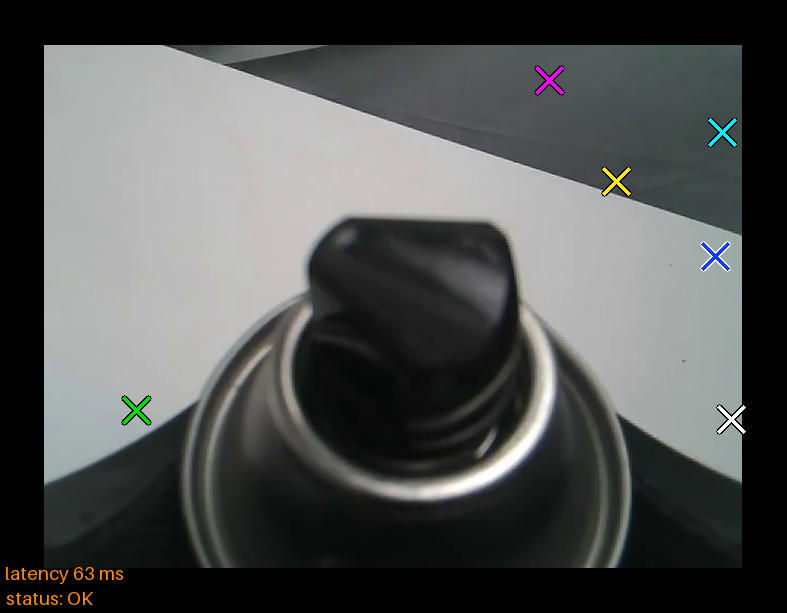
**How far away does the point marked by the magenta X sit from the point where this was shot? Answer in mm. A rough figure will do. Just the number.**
662

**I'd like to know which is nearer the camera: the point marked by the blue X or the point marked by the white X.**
point marked by the white X

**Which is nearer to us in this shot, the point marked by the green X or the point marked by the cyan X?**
point marked by the green X

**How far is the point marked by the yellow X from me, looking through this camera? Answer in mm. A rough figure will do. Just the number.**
708

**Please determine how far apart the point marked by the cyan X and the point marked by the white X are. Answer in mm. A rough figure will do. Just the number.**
470

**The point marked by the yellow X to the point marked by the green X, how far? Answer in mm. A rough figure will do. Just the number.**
646

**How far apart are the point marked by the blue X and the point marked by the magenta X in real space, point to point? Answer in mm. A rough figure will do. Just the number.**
409

